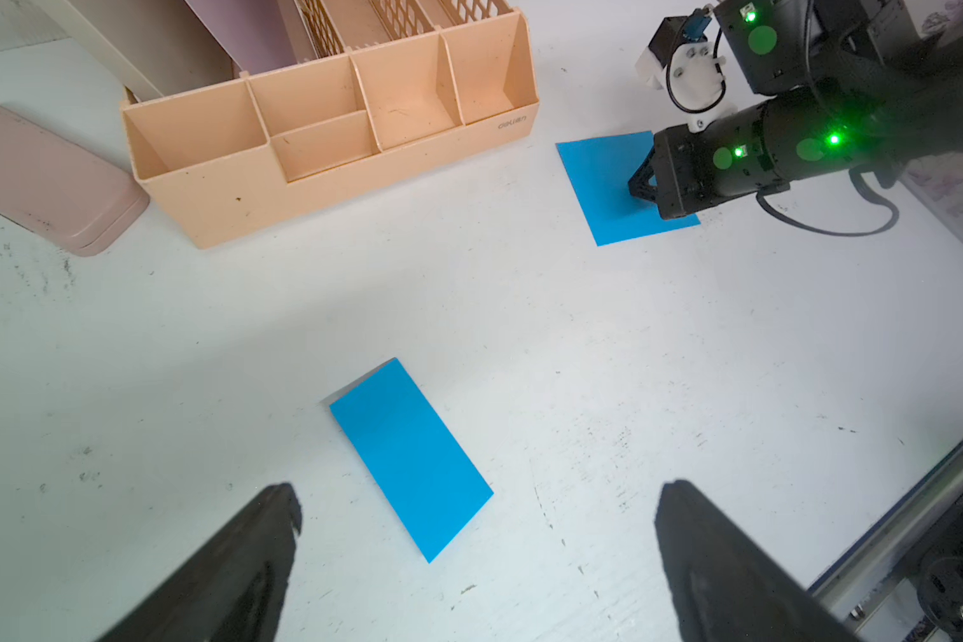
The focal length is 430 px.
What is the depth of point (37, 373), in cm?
30.2
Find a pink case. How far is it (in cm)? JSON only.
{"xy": [32, 176], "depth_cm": 33.3}
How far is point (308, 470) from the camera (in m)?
0.298
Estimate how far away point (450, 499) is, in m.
0.300
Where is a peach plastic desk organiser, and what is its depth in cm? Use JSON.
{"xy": [257, 149], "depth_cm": 29.7}
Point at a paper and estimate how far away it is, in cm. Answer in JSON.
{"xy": [435, 489], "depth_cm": 30.1}
